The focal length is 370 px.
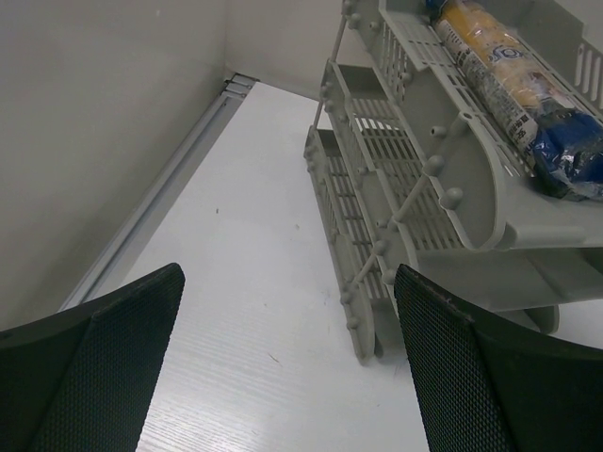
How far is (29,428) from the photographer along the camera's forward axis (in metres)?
0.072

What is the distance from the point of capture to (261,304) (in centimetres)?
39.4

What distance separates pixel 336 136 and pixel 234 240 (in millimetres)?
168

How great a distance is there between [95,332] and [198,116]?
1.814 ft

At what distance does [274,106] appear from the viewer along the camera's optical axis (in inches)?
23.67

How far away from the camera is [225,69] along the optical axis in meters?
0.644

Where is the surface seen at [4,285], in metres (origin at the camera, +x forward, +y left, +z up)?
(0.317, 0.258, -0.049)

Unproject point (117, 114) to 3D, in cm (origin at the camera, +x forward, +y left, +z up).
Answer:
(39.1, 19.6, 12.3)

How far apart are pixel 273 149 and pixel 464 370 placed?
19.34 inches

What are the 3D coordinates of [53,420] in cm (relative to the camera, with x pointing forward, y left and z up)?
(7.6, 5.2, -4.0)

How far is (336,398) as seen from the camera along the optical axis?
0.352 meters

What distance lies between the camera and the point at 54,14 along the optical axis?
0.271 m

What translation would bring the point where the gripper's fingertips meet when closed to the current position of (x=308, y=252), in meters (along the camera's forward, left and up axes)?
(0.295, -0.014, -0.011)

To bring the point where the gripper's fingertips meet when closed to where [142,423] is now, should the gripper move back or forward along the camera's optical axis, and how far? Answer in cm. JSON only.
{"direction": "back", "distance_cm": 3.4}

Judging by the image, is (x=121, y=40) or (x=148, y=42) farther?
(x=148, y=42)

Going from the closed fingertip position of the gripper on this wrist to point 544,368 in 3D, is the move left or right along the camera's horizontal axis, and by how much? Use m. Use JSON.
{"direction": "right", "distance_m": 0.040}

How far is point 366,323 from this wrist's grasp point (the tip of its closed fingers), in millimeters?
240

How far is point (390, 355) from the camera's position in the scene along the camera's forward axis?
15.27 inches

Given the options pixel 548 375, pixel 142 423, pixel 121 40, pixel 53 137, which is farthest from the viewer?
pixel 121 40

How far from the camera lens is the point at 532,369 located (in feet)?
0.177

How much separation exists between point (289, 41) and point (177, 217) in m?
0.347

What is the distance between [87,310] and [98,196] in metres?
0.358

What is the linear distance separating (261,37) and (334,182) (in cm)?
31.0

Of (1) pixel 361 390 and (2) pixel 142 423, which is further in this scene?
(1) pixel 361 390

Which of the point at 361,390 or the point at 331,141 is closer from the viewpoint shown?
the point at 361,390

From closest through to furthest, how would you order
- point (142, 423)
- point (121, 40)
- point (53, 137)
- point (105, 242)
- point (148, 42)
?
1. point (142, 423)
2. point (53, 137)
3. point (121, 40)
4. point (148, 42)
5. point (105, 242)

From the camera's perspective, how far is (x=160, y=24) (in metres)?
0.409
